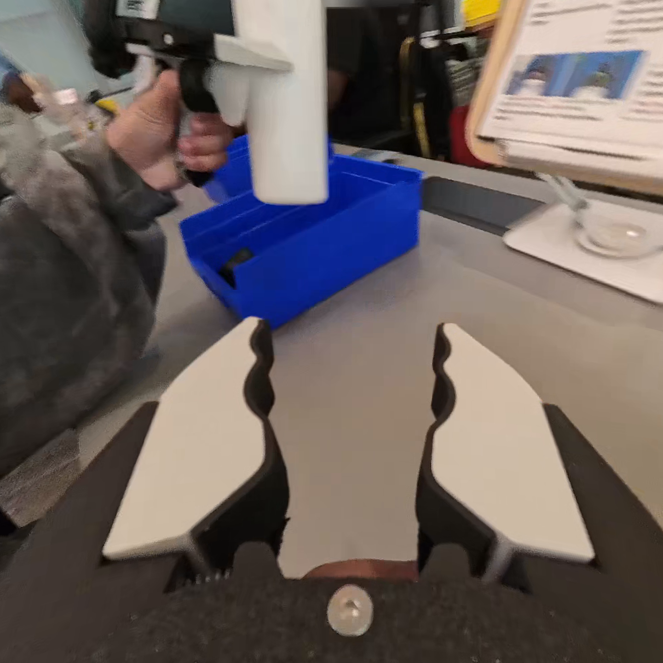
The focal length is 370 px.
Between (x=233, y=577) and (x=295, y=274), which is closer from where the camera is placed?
(x=233, y=577)

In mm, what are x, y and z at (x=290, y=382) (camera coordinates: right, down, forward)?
(-43, 56, 397)

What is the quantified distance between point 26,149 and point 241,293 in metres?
1.673

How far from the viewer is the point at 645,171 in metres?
0.295

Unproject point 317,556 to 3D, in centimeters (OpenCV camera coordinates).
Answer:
(-0.9, 16.1, 25.5)

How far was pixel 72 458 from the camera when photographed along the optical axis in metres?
1.404

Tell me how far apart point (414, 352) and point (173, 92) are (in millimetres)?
323

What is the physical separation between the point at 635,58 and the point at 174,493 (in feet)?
1.522

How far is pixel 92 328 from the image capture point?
39.7 cm

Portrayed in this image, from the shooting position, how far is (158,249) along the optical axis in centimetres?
43.2

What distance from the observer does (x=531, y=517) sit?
61 millimetres

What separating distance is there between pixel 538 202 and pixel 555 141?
0.226m

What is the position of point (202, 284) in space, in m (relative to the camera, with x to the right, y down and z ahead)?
(-0.204, -0.072, 0.615)

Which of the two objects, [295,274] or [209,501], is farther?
[295,274]

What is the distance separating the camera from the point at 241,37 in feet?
1.026

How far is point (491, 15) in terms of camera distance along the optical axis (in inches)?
97.89

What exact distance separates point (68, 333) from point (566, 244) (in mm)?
576

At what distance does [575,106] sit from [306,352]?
0.363m

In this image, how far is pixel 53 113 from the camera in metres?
1.105

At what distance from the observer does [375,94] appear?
4.226 ft
